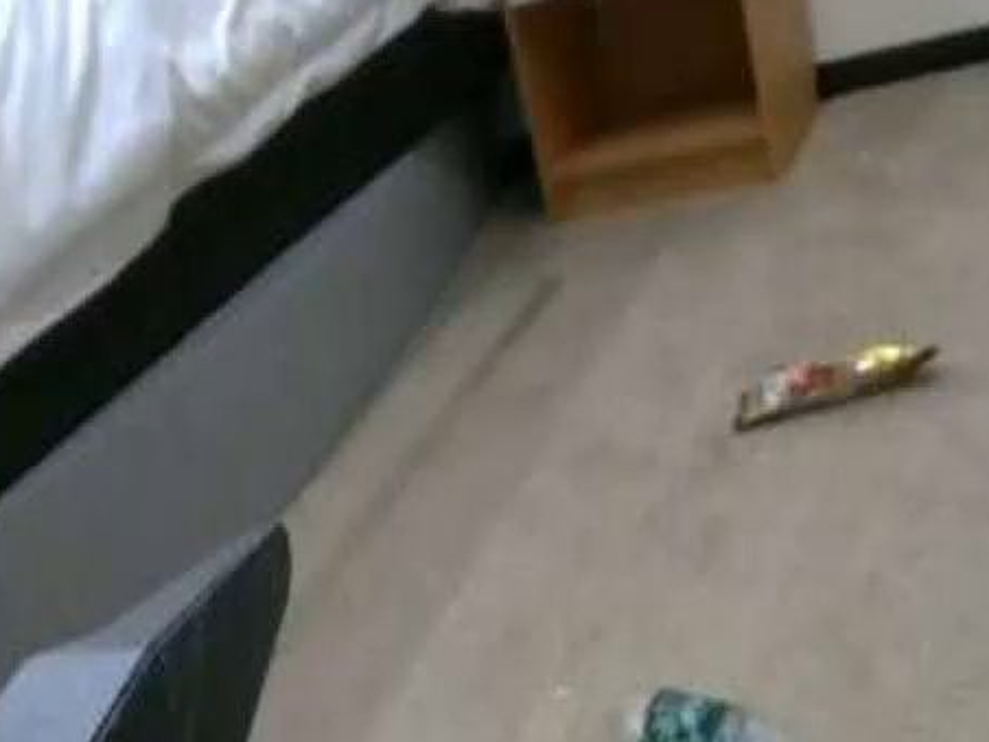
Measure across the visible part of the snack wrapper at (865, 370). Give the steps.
True size ≈ 19.7 cm
Edges: (739, 405), (937, 351)
Size in pixels = sqrt((937 - 739)^2 + (405 - 351)^2) = 205 px
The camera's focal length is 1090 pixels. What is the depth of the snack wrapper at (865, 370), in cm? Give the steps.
Depth = focal length * true size / size in pixels = 1090 * 19.7 / 205 = 104.7 cm
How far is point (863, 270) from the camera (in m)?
1.28
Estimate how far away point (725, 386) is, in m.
1.16
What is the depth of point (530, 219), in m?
1.81
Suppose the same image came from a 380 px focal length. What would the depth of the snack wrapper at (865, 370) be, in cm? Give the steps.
Depth = focal length * true size / size in pixels = 380 * 19.7 / 205 = 36.5 cm
